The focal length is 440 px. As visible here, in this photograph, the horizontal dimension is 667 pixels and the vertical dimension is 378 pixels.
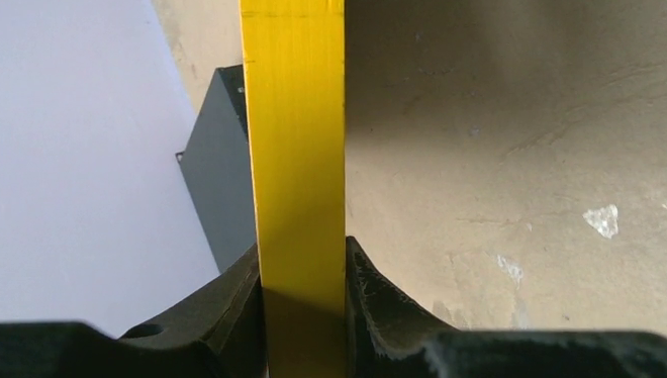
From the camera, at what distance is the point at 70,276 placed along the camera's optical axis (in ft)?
1.92

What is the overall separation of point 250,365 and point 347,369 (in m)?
0.03

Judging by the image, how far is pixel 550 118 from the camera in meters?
0.22

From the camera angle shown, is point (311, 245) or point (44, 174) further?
point (44, 174)

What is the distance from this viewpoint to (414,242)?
336 millimetres

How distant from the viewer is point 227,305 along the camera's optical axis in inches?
3.49

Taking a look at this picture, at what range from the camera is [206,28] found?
55.2 centimetres

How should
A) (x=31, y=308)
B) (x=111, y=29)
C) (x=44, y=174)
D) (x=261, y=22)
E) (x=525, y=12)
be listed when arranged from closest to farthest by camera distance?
(x=261, y=22) → (x=525, y=12) → (x=31, y=308) → (x=44, y=174) → (x=111, y=29)

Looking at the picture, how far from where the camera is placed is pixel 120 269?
2.017ft

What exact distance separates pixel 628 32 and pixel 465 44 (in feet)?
0.28

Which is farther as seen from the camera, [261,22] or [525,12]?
[525,12]

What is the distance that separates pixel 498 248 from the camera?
0.27 meters

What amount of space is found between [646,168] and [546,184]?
49 millimetres

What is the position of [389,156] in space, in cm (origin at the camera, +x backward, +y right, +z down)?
(-33.0, 4.3, -2.5)

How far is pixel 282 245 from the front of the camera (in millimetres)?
97

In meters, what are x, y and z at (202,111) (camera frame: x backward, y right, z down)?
(-0.523, -0.159, -0.094)

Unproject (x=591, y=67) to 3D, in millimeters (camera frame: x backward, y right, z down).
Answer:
(-197, 119, -56)

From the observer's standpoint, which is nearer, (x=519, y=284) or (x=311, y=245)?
(x=311, y=245)

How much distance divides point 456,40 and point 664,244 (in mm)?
147

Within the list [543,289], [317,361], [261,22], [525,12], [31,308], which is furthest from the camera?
[31,308]

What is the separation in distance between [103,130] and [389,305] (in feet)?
2.25

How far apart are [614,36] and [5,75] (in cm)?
74.8

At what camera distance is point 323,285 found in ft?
0.33
